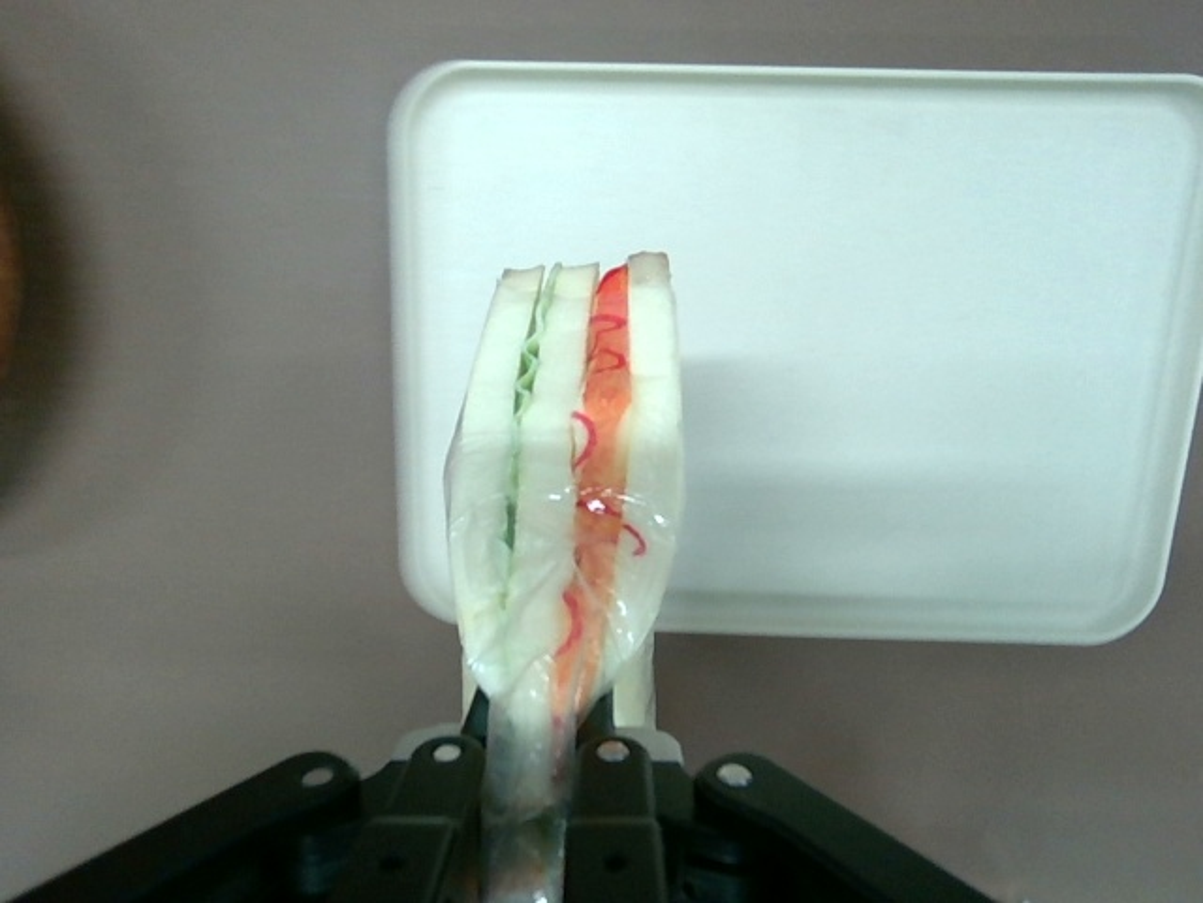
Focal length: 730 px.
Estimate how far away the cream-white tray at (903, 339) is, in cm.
34.8
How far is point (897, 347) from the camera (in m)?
0.346
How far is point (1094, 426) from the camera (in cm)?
35.0
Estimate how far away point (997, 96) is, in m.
0.324
